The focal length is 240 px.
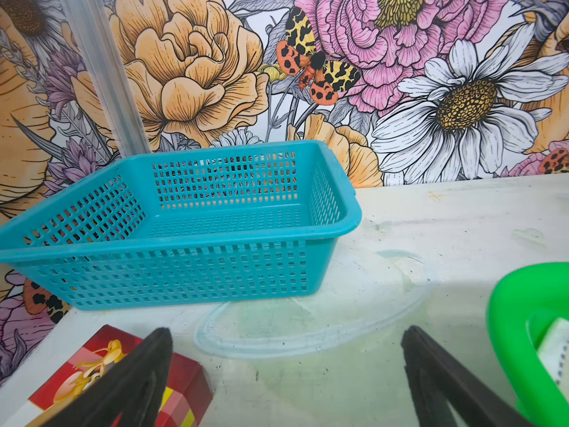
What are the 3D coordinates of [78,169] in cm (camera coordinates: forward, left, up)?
(36.3, 31.0, 6.3)

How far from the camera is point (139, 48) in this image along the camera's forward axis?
0.408 meters

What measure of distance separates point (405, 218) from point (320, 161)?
16.3 centimetres

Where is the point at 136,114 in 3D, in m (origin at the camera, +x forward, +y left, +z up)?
(0.453, 0.280, 0.176)

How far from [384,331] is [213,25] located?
478mm

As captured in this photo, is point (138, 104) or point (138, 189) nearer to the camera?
point (138, 189)

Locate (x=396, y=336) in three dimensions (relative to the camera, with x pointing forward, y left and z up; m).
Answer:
(0.223, -0.103, -0.106)

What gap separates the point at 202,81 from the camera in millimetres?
432

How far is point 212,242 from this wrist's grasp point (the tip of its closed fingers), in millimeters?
113

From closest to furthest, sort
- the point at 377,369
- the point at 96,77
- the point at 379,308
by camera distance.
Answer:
the point at 377,369
the point at 379,308
the point at 96,77

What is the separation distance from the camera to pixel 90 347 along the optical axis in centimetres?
19.5

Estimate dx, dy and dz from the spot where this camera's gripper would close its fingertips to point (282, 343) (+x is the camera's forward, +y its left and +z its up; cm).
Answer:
(13.3, 0.2, -6.6)

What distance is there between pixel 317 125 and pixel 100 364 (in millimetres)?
435

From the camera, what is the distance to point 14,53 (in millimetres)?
284

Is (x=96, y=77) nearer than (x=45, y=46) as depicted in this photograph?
No

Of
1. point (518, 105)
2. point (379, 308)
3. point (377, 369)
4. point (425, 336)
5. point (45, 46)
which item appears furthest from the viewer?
point (518, 105)

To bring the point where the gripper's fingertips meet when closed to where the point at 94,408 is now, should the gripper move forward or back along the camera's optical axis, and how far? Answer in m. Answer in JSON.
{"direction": "back", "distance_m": 0.033}

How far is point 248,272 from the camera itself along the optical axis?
0.760 feet

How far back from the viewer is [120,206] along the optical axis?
37.7 centimetres

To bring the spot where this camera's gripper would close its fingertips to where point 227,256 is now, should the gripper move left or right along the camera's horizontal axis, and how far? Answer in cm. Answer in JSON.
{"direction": "left", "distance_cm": 5.1}

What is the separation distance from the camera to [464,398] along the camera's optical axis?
6.5cm

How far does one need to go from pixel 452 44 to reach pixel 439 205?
25.7 centimetres

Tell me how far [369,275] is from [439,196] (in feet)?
0.788

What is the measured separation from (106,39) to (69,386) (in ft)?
1.512

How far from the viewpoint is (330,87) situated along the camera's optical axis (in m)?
0.433

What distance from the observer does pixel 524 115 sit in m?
0.442

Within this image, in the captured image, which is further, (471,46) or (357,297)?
(471,46)
